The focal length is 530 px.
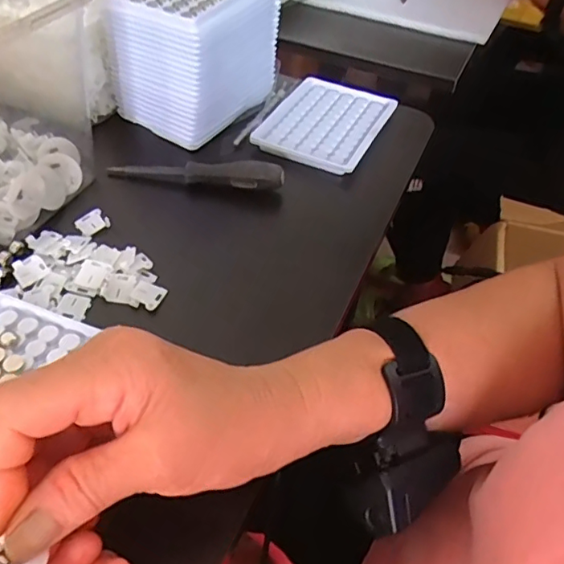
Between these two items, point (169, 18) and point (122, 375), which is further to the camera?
point (169, 18)

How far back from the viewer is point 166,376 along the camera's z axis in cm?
20.3

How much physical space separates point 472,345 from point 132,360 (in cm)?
18.8

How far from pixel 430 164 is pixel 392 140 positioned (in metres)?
0.370

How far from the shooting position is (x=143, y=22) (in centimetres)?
40.5

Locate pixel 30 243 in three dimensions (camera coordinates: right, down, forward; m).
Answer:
(-0.182, -0.028, 0.387)

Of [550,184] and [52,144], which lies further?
[550,184]

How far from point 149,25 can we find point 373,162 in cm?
21.0

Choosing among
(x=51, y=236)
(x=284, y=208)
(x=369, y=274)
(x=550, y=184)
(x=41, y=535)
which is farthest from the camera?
(x=369, y=274)

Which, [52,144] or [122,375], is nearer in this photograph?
[122,375]

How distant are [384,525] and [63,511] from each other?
0.496ft

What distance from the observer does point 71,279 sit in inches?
14.21

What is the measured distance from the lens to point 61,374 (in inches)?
7.59

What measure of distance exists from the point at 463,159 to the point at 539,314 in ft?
1.717

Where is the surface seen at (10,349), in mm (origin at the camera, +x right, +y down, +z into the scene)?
(-160, 40, 315)

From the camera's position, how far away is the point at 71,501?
200mm

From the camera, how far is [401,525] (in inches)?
10.41

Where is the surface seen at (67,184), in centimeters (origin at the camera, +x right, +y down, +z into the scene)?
(-16.8, -7.6, 41.8)

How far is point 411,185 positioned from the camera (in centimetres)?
87.6

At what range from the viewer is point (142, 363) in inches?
7.88

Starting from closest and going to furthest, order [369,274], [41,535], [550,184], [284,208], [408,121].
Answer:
1. [41,535]
2. [284,208]
3. [408,121]
4. [550,184]
5. [369,274]

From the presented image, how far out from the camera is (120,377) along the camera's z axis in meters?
0.198

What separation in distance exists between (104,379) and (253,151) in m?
0.318
